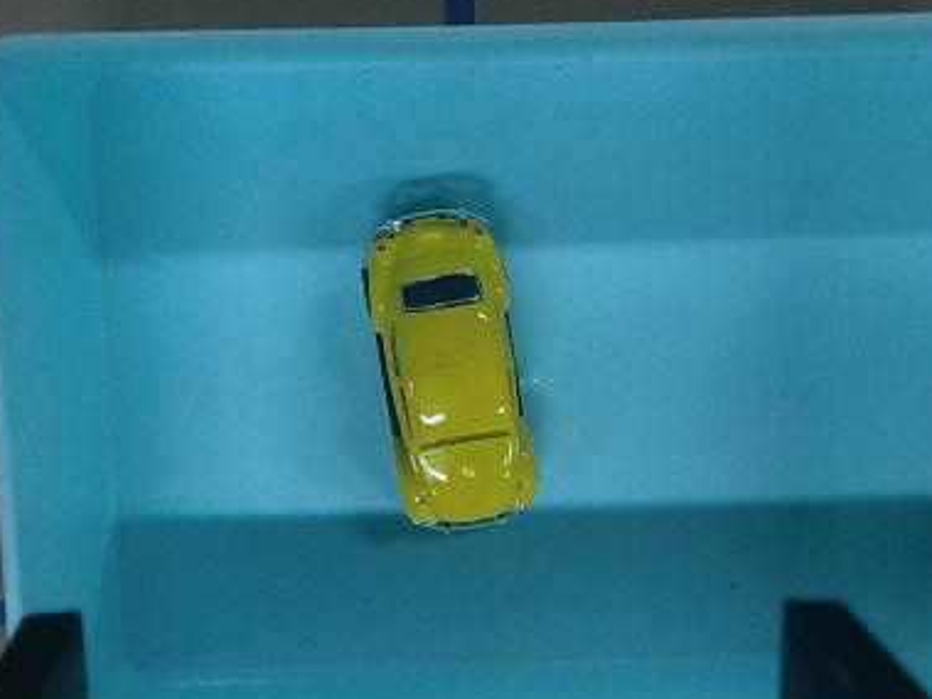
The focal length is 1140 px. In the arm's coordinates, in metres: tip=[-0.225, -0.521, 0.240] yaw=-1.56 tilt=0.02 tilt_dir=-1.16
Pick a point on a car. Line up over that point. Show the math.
Car: at (438, 294)
Spot straight below the gripper: (365, 323)
Offset right in the image ≈ 0.023 m
Offset up in the image ≈ 0.012 m
Image right, in the arm's axes = (cos(yaw), sin(yaw)) = (cos(-1.56), sin(-1.56)) = (0.011, -1.000)
Image up, in the arm's axes = (-sin(yaw), cos(yaw)) = (1.000, 0.011)
Move = offset right · image right + offset up · image up = 0.023 · (0.011, -1.000) + 0.012 · (1.000, 0.011) = (0.012, -0.023) m
Goal = tip + move = (-0.225, -0.521) + (0.012, -0.023) = (-0.213, -0.544) m
Length of the move = √(0.012² + (-0.023)²) = 0.026 m
Lined up already (within 0.02 m)? 0.026 ≥ 0.02, so no
